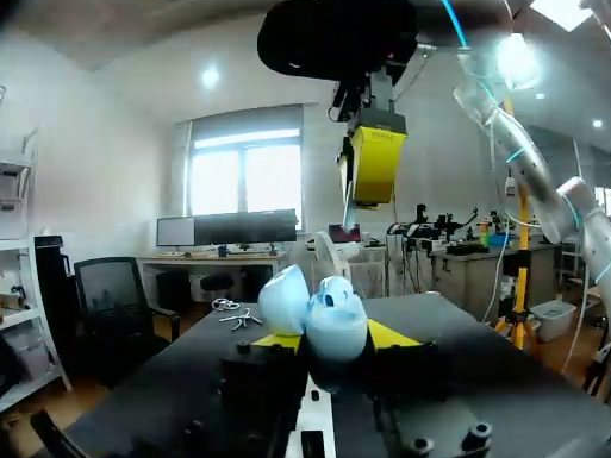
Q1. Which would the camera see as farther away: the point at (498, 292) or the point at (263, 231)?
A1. point at (263, 231)

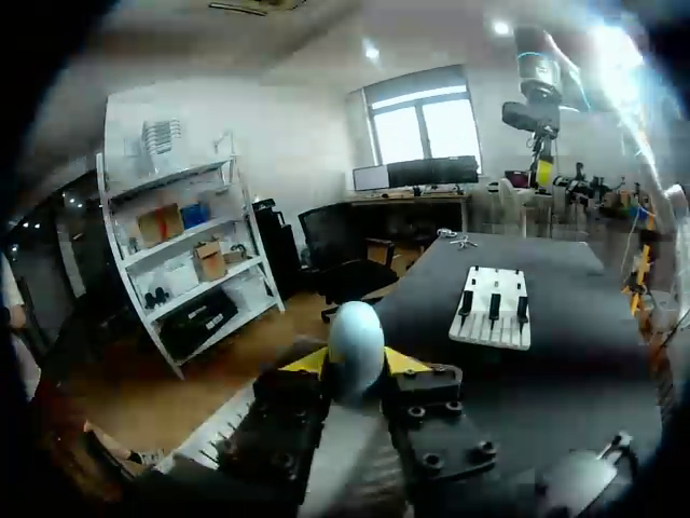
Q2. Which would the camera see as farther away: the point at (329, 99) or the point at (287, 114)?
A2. point at (329, 99)

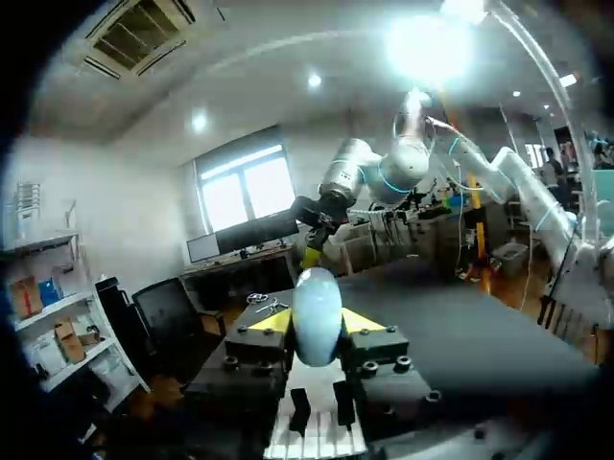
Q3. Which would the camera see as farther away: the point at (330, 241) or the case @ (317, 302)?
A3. point at (330, 241)

